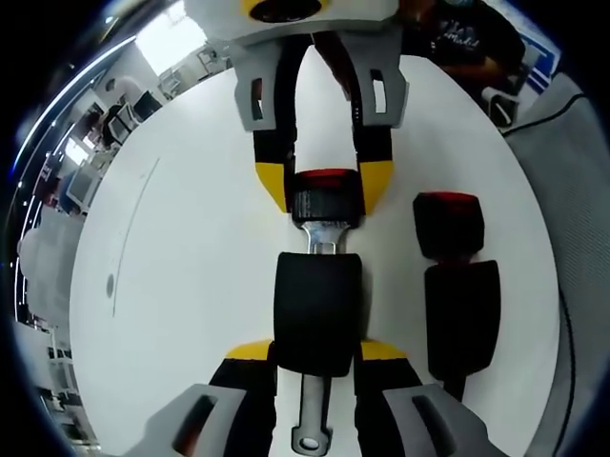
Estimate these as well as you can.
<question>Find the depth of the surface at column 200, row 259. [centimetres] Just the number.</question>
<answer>17.1</answer>
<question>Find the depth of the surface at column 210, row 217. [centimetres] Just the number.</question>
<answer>18.5</answer>
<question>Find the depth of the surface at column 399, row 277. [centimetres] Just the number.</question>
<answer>13.4</answer>
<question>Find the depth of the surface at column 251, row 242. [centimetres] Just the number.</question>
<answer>16.6</answer>
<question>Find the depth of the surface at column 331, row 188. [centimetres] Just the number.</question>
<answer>13.6</answer>
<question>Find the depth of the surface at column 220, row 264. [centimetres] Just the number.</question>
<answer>16.5</answer>
